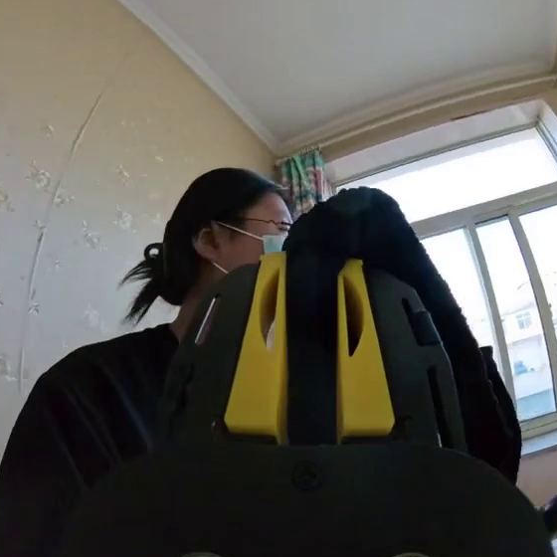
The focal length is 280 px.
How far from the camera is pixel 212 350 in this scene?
80 mm

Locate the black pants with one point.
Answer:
(371,242)

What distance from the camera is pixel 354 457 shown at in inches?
1.89

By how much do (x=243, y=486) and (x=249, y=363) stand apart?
34 millimetres

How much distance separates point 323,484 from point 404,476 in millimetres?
16

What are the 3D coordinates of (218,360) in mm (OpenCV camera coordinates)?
(-17, 23, 77)

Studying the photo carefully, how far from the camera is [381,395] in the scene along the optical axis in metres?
0.064

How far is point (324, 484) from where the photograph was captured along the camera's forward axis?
4.4cm

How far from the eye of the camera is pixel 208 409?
0.216 feet

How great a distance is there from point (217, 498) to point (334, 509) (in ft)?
0.072

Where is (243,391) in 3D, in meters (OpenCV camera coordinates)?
(-0.010, 0.029, 0.069)

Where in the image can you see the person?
[117, 411]

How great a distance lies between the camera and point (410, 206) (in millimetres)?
2015

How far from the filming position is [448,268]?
5.718 feet

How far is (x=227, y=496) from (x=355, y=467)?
0.083 feet

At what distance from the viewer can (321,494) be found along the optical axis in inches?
1.69
